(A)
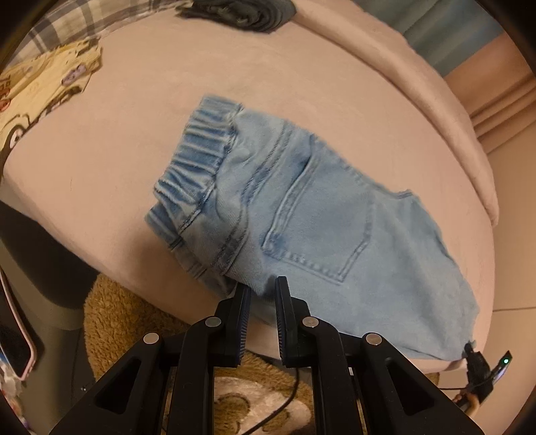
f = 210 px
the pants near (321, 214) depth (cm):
20.6
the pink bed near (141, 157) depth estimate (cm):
18.6
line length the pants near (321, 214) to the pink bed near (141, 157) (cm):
20.4
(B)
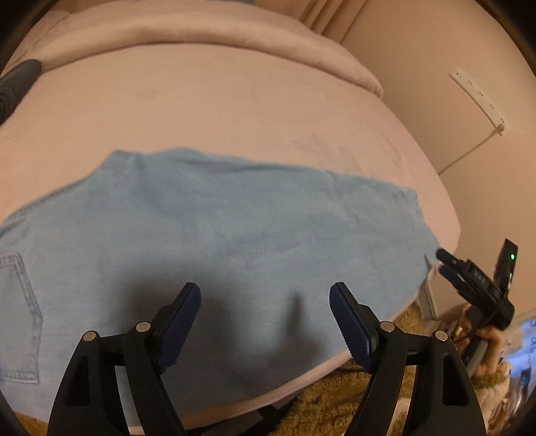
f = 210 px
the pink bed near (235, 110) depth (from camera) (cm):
27.2
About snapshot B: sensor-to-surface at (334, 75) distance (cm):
55.4
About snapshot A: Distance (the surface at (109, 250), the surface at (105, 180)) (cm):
7.6
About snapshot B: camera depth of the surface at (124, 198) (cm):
14.6
